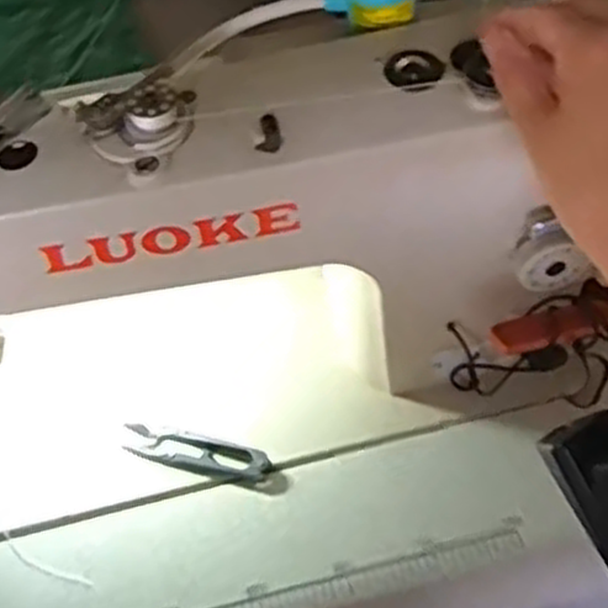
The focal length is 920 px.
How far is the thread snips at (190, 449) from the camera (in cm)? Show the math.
Opposite edges: (126, 434), (275, 470)
Real span ≈ 9.5 cm
Apparent span = sqrt((275 - 126)^2 + (470 - 434)^2) = 153 px
Depth = focal length * real span / apparent span = 920 * 9.5 / 153 = 57.1 cm
